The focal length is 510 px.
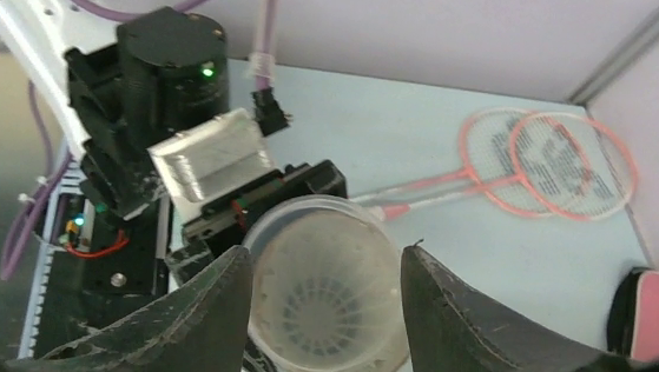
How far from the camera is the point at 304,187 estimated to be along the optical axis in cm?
28.3

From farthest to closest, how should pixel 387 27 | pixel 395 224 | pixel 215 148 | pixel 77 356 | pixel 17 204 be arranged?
pixel 387 27 → pixel 395 224 → pixel 17 204 → pixel 215 148 → pixel 77 356

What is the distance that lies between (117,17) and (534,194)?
2.077 ft

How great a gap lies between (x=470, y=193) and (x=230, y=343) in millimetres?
676

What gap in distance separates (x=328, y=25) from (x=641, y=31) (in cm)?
51.5

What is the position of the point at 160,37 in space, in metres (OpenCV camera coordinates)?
(-0.096, -0.085, 0.290)

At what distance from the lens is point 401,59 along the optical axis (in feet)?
2.791

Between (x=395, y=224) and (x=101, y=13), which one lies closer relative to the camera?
(x=101, y=13)

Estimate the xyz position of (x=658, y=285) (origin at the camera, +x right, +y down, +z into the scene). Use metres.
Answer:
(0.478, 0.145, 0.732)

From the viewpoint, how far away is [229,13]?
0.740 m

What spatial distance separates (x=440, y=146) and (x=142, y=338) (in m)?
0.732

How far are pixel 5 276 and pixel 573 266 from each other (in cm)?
71.1

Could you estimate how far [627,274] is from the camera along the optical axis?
0.751 metres

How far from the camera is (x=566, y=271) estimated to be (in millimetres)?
730

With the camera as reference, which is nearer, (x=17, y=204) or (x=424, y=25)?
(x=17, y=204)

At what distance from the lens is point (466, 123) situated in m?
0.819

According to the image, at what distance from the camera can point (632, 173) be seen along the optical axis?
2.783ft

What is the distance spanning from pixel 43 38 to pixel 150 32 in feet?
0.494

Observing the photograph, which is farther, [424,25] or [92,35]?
[424,25]

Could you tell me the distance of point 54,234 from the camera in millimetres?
554

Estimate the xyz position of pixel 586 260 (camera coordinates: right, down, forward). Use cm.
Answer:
(38.0, 11.1, 74.9)

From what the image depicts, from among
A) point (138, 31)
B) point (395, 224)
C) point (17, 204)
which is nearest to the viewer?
point (138, 31)

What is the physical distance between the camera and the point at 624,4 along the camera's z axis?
0.784m
